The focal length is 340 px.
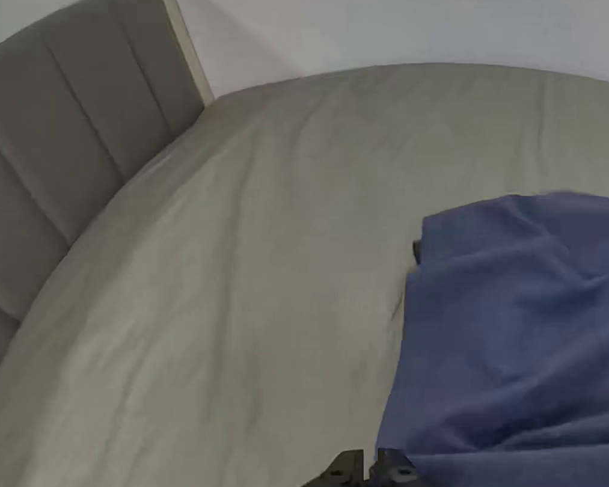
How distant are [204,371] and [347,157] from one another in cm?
26.5

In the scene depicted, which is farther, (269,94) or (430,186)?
(269,94)

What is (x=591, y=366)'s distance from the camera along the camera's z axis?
0.434 feet

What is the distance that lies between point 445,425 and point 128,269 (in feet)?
1.151

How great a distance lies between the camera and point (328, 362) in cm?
20.2

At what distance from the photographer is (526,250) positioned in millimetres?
198

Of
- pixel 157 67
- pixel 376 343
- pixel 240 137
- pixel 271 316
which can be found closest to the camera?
pixel 376 343

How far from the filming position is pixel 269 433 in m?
0.180

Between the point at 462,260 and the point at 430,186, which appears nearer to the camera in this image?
the point at 462,260

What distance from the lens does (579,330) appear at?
0.149 metres

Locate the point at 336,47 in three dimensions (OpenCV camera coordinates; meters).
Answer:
(0.048, -0.410, 0.647)

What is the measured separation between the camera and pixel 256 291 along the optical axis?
0.266m

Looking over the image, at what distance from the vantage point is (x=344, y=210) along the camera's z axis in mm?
306

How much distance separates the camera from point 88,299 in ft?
1.143

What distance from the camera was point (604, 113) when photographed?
35.1 centimetres

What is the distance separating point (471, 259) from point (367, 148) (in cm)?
21.5

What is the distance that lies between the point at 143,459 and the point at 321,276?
0.187 meters

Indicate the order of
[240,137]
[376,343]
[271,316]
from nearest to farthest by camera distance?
1. [376,343]
2. [271,316]
3. [240,137]

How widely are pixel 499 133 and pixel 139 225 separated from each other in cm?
45.3

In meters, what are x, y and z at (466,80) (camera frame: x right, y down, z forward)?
(0.252, -0.286, 0.495)

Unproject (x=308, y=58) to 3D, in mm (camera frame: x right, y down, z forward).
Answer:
(-6, -399, 680)

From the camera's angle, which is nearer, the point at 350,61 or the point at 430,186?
the point at 430,186

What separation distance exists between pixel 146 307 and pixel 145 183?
294mm
